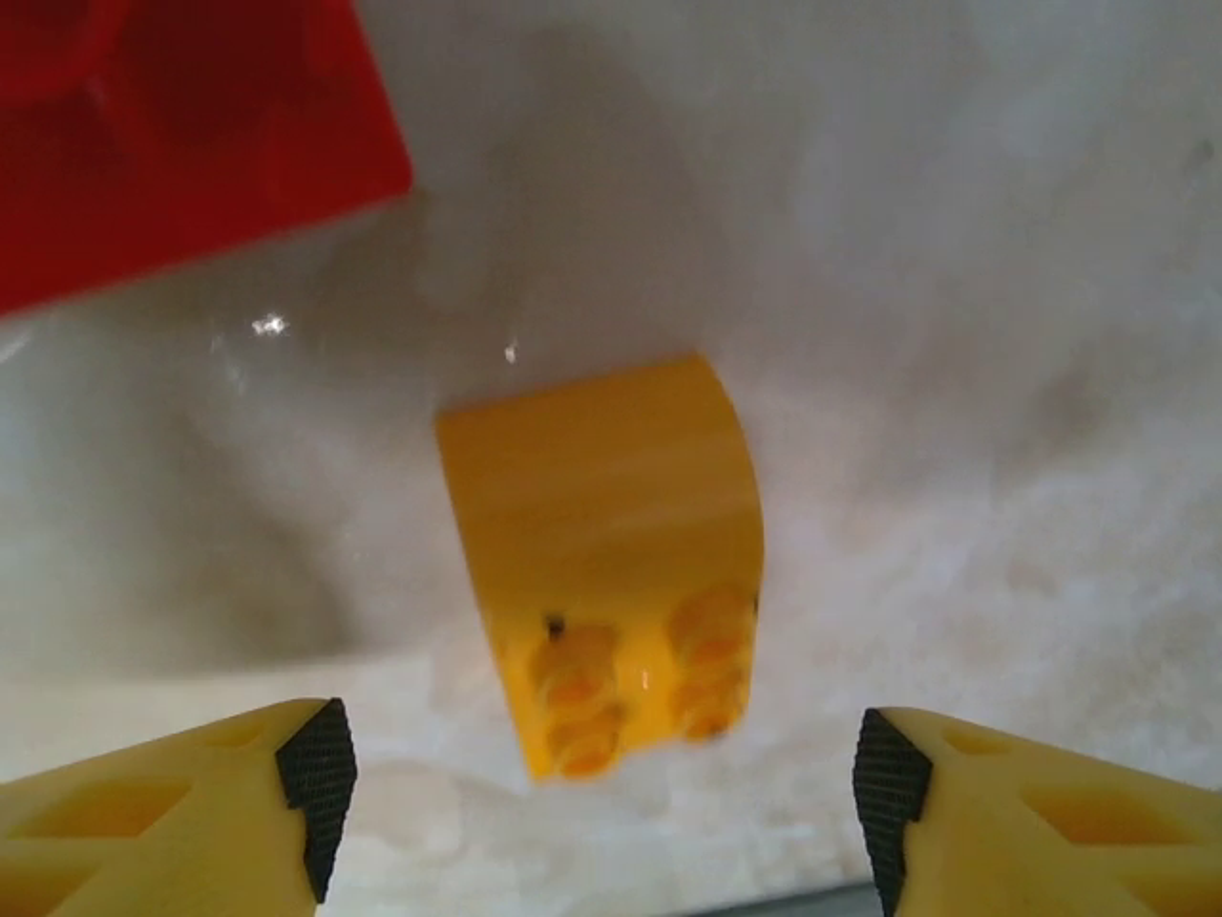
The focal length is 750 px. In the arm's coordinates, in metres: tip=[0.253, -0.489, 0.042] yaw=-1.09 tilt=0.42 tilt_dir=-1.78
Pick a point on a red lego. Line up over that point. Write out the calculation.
Red lego: at (172, 136)
Where the gripper would land: (604, 739)
Gap right in the image ~ -0.024 m
Gap up in the image ~ 0.076 m
Image right, in the arm's axes = (cos(yaw), sin(yaw)) = (cos(-1.09), sin(-1.09)) = (0.462, -0.887)
Image up, in the arm's axes = (-sin(yaw), cos(yaw)) = (0.887, 0.462)
Move = gap right * image right + gap up * image up = -0.024 * (0.462, -0.887) + 0.076 * (0.887, 0.462) = (0.056, 0.056) m
Goal = tip + move = (0.253, -0.489) + (0.056, 0.056) = (0.309, -0.433) m
Distance to move = sqrt(0.056**2 + 0.056**2) = 0.079 m
Lined up before moving (within 0.02 m)? 0.079 >= 0.02, so no
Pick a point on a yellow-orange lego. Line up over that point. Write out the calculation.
Yellow-orange lego: at (611, 554)
Where the gripper would land: (604, 739)
Gap right in the image ~ 0.002 m
Gap up in the image ~ 0.029 m
Image right, in the arm's axes = (cos(yaw), sin(yaw)) = (cos(-1.09), sin(-1.09)) = (0.462, -0.887)
Image up, in the arm's axes = (-sin(yaw), cos(yaw)) = (0.887, 0.462)
Move = gap right * image right + gap up * image up = 0.002 * (0.462, -0.887) + 0.029 * (0.887, 0.462) = (0.027, 0.012) m
Goal = tip + move = (0.253, -0.489) + (0.027, 0.012) = (0.280, -0.477) m
Distance to move = sqrt(0.027**2 + 0.012**2) = 0.030 m
Lined up before moving (within 0.02 m)? 0.030 >= 0.02, so no
